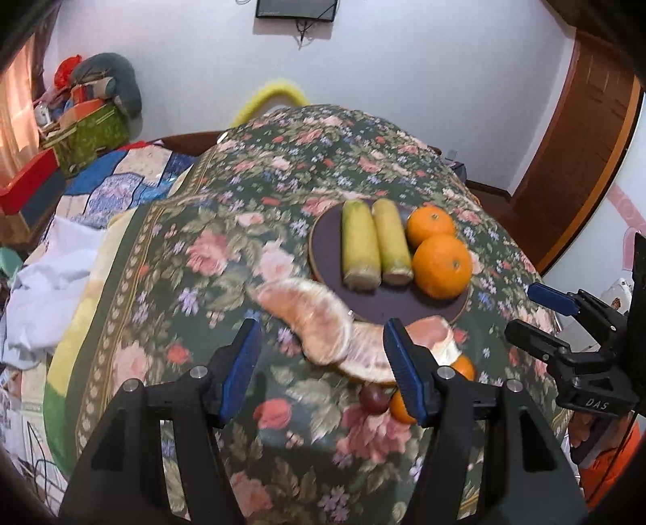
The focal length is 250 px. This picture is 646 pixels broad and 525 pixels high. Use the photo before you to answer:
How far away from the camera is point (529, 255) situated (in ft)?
4.77

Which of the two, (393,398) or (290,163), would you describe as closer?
(393,398)

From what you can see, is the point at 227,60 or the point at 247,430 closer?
the point at 247,430

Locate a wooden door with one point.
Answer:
[573,162]

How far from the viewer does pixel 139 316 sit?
18.9 cm

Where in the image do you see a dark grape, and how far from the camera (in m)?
(374, 398), 0.162 m

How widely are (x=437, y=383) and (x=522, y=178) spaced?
2493 mm

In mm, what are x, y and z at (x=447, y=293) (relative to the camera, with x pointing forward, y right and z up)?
(224, 123, -33)

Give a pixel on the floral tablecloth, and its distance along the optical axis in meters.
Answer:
[226,259], 0.236 meters

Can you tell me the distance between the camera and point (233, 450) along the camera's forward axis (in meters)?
0.13

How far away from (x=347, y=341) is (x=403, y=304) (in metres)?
0.10

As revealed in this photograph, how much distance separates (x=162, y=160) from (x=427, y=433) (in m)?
0.97

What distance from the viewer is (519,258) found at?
1.167 feet

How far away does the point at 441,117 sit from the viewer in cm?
134.7

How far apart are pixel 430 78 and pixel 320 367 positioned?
1.68 m

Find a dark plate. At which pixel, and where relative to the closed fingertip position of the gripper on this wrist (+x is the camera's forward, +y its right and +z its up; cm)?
[388, 307], offset (10.9, 6.5, -1.2)

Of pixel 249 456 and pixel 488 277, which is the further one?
pixel 488 277

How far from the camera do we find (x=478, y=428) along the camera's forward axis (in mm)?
155

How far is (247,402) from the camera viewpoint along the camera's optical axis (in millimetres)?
154

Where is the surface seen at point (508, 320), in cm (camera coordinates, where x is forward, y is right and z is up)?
(24.3, 23.3, -7.5)

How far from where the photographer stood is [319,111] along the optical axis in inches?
22.27
